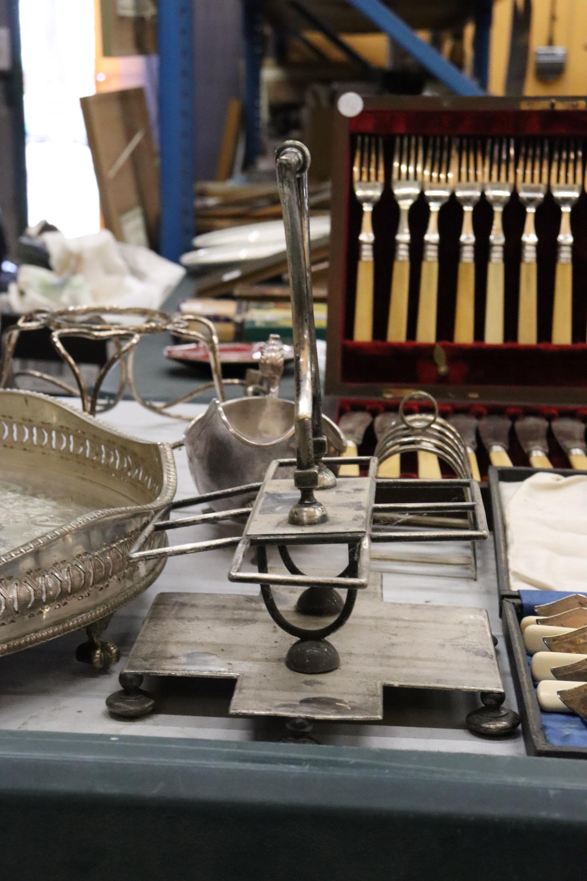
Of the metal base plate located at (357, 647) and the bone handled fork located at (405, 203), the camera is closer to the metal base plate.
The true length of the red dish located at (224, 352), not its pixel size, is sixteen centimetres.
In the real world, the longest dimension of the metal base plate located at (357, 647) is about twenty-seven centimetres.
